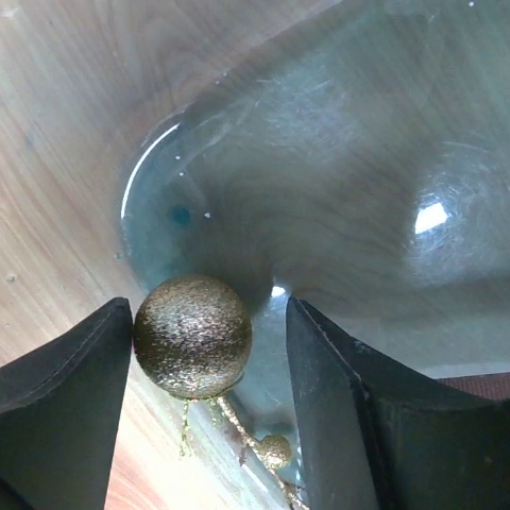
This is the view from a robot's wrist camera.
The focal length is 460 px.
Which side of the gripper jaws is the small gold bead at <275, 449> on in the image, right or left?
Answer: right
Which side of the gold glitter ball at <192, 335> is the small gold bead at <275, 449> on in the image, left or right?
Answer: right
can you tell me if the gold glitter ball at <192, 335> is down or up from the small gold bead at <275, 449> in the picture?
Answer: up
